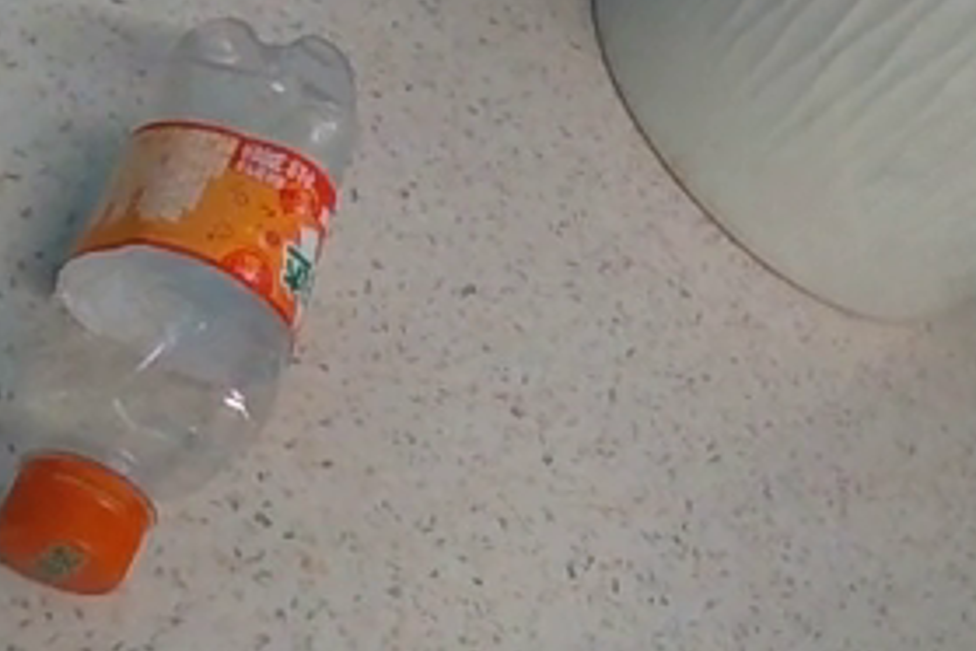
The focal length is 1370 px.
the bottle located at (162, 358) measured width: 6 cm
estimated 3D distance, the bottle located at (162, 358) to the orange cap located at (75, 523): 4 cm
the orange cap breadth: 3 cm
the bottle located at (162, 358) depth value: 30 cm
